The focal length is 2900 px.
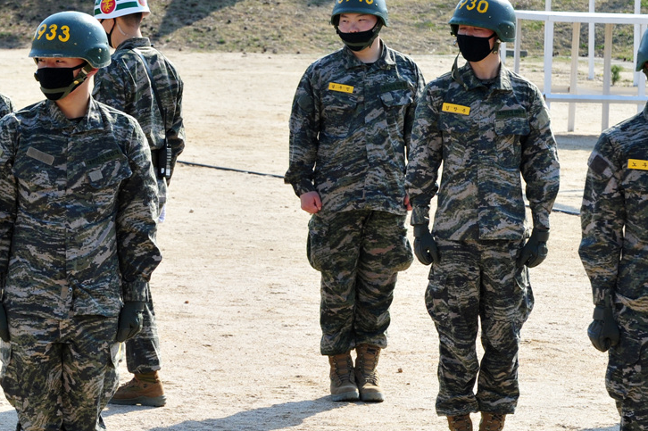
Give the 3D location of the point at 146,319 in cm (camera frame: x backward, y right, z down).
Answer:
(-1594, -98, 57)

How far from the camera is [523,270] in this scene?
1447 centimetres

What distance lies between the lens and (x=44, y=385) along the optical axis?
35.8 ft

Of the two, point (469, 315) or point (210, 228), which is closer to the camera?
point (469, 315)

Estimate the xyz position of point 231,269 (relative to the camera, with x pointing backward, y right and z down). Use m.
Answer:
(-22.71, -0.72, 0.43)

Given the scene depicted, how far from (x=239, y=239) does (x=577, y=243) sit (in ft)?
10.5

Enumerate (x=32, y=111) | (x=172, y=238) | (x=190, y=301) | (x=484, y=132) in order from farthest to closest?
(x=172, y=238) > (x=190, y=301) > (x=484, y=132) > (x=32, y=111)

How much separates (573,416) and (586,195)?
4697mm

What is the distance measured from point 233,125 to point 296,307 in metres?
16.2

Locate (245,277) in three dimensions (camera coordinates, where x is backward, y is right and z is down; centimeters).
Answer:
(-2230, -61, 47)

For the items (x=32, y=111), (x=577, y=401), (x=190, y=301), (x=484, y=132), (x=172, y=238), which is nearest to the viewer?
(x=32, y=111)

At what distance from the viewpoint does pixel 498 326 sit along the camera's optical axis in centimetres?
1407

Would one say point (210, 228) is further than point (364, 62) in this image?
Yes

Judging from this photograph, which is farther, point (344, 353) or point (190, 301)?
point (190, 301)

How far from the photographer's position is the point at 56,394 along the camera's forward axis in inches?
432

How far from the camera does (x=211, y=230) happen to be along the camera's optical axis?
25384 millimetres

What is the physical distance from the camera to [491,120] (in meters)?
14.1

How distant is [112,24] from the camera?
1624cm

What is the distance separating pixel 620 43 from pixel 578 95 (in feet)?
50.7

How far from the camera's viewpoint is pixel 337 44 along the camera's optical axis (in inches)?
1949

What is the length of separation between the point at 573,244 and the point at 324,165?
9.13 m

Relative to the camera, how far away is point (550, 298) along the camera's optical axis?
69.9 feet

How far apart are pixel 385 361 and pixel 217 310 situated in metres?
2.36
